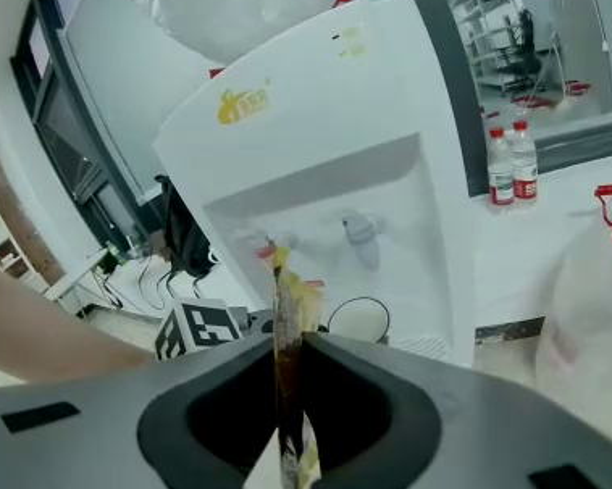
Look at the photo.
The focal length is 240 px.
closer to camera (the point at <375, 13> vs the point at <225, 318>) = the point at <375, 13>
distance the point at <470, 144> to the point at <330, 133> = 0.672 metres
nearer the camera, the point at <330, 133> or the point at <399, 341> = the point at <330, 133>
